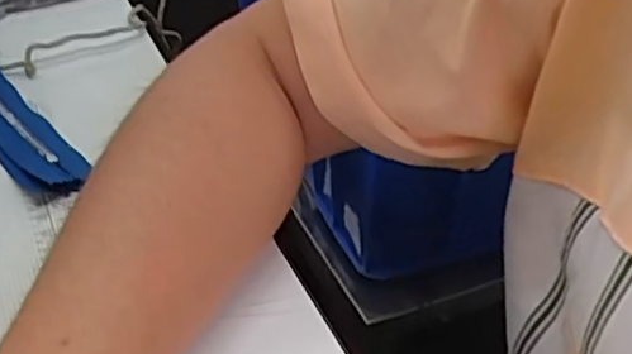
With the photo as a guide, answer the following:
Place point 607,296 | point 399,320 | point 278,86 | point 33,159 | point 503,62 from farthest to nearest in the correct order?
point 399,320, point 33,159, point 278,86, point 503,62, point 607,296

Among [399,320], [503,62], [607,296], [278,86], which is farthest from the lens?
[399,320]

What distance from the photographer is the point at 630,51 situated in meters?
0.248

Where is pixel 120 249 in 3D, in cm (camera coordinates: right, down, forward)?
(-6.1, 2.3, 23.9)

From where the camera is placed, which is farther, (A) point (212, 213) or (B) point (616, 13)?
(A) point (212, 213)

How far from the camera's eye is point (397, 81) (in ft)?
0.920

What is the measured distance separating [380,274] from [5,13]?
0.352 metres

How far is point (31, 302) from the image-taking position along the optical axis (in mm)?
228

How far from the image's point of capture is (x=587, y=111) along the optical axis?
0.266m

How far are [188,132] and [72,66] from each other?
0.543 feet

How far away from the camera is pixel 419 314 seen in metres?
0.621

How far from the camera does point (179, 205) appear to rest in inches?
10.18

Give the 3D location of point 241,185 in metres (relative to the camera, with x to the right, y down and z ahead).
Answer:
(-0.027, 0.003, 0.283)

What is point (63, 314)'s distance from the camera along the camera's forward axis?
8.65 inches

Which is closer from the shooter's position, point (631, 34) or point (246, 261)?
point (631, 34)

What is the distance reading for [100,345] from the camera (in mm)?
217

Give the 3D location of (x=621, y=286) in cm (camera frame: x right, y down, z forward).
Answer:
(8.6, 3.1, 22.4)

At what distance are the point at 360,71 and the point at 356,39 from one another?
1.2 cm

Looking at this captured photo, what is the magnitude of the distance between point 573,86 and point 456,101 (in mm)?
39

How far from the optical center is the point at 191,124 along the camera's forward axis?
0.895 ft

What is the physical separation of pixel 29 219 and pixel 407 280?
1.264 ft

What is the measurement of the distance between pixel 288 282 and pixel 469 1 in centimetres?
12.1

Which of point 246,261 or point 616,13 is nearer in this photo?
point 616,13
